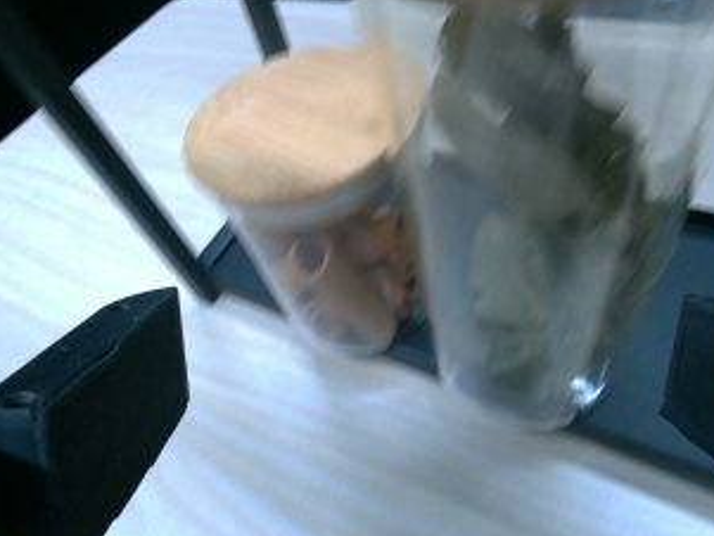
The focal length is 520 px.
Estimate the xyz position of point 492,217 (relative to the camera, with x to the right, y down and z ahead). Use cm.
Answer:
(2.7, -1.0, 10.1)

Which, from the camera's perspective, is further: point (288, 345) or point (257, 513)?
point (288, 345)

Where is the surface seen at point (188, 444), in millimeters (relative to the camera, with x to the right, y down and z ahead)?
(-68, 72, 210)

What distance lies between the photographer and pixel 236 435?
0.208m

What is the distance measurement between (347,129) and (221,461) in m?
0.140

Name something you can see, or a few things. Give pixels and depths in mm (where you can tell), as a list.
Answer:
- shorter wooden-lidded glass jar (319, 212)
- wooden lid (295, 126): 140 mm

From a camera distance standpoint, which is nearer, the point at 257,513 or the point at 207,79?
the point at 257,513

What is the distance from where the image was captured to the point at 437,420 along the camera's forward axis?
19.1cm

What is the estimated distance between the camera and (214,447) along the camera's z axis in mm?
207

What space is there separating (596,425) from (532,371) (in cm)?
3.8

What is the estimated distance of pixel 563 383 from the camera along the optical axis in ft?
0.492

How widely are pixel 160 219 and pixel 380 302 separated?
0.096 metres

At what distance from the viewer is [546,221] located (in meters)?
0.098

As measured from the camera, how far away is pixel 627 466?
166 millimetres

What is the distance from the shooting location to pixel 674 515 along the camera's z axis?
0.155 meters

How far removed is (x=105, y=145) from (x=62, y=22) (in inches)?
44.69

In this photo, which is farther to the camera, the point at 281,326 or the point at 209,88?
the point at 209,88

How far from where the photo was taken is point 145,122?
364 mm
